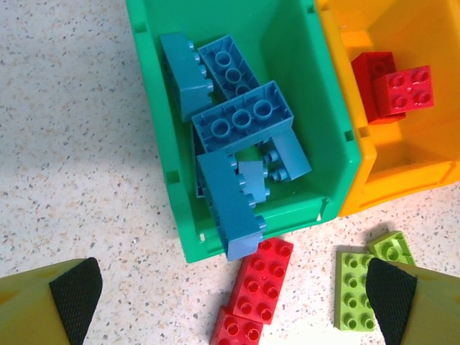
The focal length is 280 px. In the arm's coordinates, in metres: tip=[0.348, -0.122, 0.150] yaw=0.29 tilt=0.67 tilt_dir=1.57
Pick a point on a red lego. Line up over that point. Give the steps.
Red lego: pixel (253, 301)
Spot straight below the gripper: (202, 247)
Gap right in the image ≈ 0.042 m
Gap up in the image ≈ -0.043 m
Image right, in the arm's axes = (cos(yaw), sin(yaw)) = (cos(0.29), sin(0.29)) = (0.958, 0.286)
Image up, in the arm's axes = (-sin(yaw), cos(yaw)) = (-0.286, 0.958)
Move = gap right * image right + gap up * image up = 0.042 * (0.958, 0.286) + (-0.043) * (-0.286, 0.958) = (0.053, -0.029) m
New position = tip + move = (0.348, -0.122) + (0.053, -0.029) = (0.401, -0.151) m
Distance to move = sqrt(0.053^2 + (-0.029)^2) = 0.060 m
Lined up before the move (within 0.02 m)? 0.060 >= 0.02, so no
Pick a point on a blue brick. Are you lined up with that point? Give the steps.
Blue brick: pixel (257, 115)
Spot straight below the gripper: (202, 247)
Gap right in the image ≈ 0.035 m
Gap up in the image ≈ 0.088 m
Image right, in the arm's axes = (cos(yaw), sin(yaw)) = (cos(0.29), sin(0.29)) = (0.958, 0.286)
Image up, in the arm's axes = (-sin(yaw), cos(yaw)) = (-0.286, 0.958)
Move = gap right * image right + gap up * image up = 0.035 * (0.958, 0.286) + 0.088 * (-0.286, 0.958) = (0.008, 0.094) m
New position = tip + move = (0.348, -0.122) + (0.008, 0.094) = (0.356, -0.028) m
Distance to move = sqrt(0.008^2 + 0.094^2) = 0.094 m
Lined up (within 0.02 m)? 0.094 >= 0.02, so no
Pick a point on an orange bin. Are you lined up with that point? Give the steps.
Orange bin: pixel (411, 154)
Spot straight below the gripper: (202, 247)
Gap right in the image ≈ 0.203 m
Gap up in the image ≈ 0.079 m
Image right, in the arm's axes = (cos(yaw), sin(yaw)) = (cos(0.29), sin(0.29)) = (0.958, 0.286)
Image up, in the arm's axes = (-sin(yaw), cos(yaw)) = (-0.286, 0.958)
Move = gap right * image right + gap up * image up = 0.203 * (0.958, 0.286) + 0.079 * (-0.286, 0.958) = (0.172, 0.134) m
New position = tip + move = (0.348, -0.122) + (0.172, 0.134) = (0.520, 0.012) m
Distance to move = sqrt(0.172^2 + 0.134^2) = 0.218 m
Lined up (within 0.02 m)? 0.218 >= 0.02, so no
